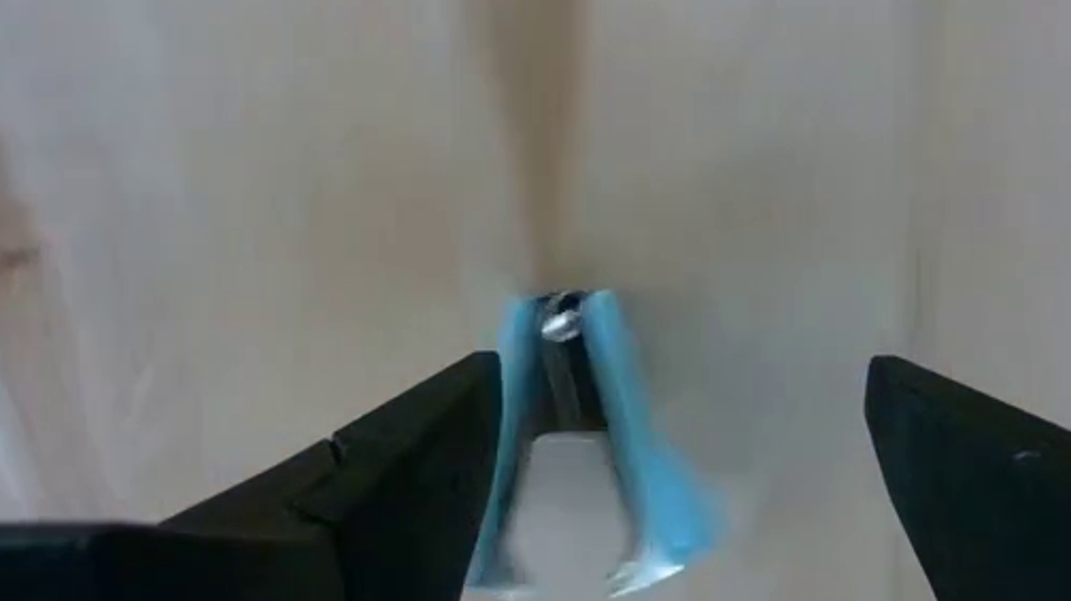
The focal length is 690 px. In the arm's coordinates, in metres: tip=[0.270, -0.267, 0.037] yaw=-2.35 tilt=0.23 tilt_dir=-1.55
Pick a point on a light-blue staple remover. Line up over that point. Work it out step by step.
Light-blue staple remover: at (636, 447)
Where the gripper would land: (650, 346)
Offset right in the picture: about -0.006 m
Offset up in the picture: about -0.014 m
Picture right, in the arm's axes = (cos(yaw), sin(yaw)) = (cos(-2.35), sin(-2.35)) = (-0.703, -0.711)
Picture up, in the arm's axes = (-sin(yaw), cos(yaw)) = (0.711, -0.703)
Move = offset right * picture right + offset up * picture up = -0.006 * (-0.703, -0.711) + (-0.014) * (0.711, -0.703) = (-0.006, 0.014) m
New position = tip + move = (0.270, -0.267) + (-0.006, 0.014) = (0.264, -0.253) m
Distance to move = sqrt((-0.006)^2 + 0.014^2) = 0.015 m
Lined up before the move (within 0.02 m)? 0.015 < 0.02, so yes
